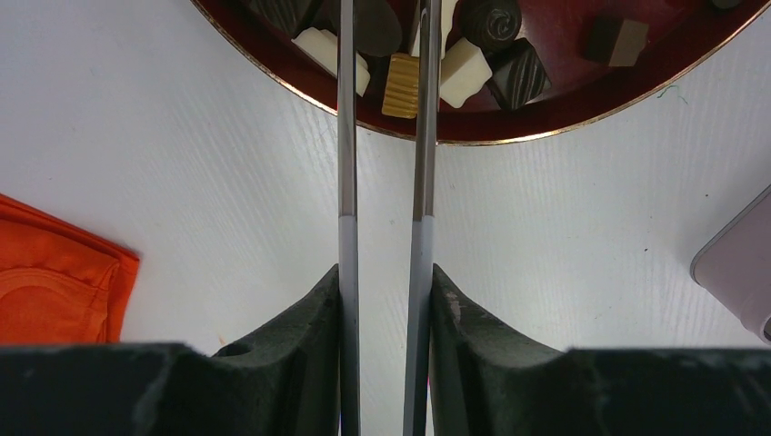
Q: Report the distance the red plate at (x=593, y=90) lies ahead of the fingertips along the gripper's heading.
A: 9.4 cm along the approach axis.
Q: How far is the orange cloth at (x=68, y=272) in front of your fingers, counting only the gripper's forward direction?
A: Around 4.6 cm to go.
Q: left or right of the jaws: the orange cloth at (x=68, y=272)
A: My answer: left.
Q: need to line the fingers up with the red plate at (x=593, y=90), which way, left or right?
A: The answer is right.
